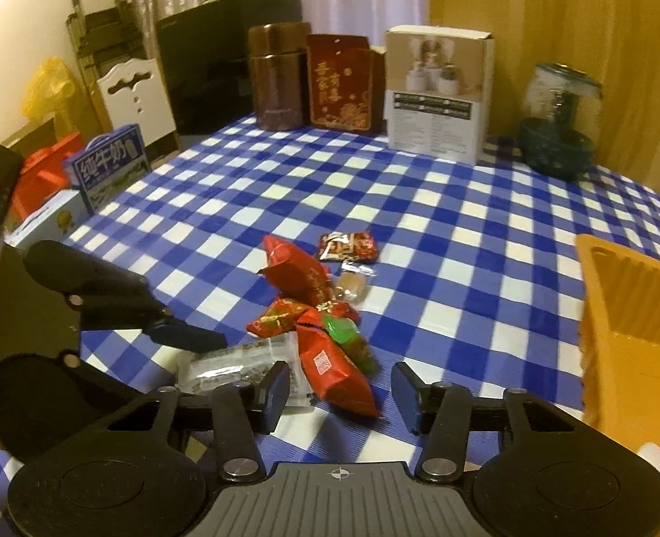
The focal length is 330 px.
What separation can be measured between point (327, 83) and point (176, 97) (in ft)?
1.95

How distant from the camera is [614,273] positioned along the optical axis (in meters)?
0.19

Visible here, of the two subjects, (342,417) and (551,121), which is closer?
(342,417)

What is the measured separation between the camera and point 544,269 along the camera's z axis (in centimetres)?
26.6

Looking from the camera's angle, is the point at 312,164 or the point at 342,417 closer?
the point at 342,417

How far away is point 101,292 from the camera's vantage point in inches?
6.37

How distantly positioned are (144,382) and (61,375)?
113 millimetres

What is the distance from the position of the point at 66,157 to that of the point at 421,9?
140.2 centimetres

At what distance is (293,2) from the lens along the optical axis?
0.73 meters

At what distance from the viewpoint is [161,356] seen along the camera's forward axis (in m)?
0.22

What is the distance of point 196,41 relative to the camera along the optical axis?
2.212ft

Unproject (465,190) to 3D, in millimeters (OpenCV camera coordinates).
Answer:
(161, -94, 374)

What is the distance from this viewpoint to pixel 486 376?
0.642 ft

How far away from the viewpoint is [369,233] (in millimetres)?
307

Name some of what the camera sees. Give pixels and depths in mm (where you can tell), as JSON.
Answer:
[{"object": "brown metallic canister", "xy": [279, 83], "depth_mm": 500}, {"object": "white cardboard box", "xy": [434, 92], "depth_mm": 389}, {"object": "green-wrapped sweet", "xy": [341, 330], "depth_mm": 183}, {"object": "small red-and-yellow packet", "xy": [275, 321], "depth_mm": 227}, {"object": "clear-wrapped brown candy", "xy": [351, 285]}, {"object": "larger puffy red pouch", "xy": [294, 270], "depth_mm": 236}]

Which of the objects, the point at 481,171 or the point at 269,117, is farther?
the point at 269,117

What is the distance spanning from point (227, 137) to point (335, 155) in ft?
0.73

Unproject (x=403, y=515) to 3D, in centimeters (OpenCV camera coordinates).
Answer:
(1.2, 4.0, 4.3)
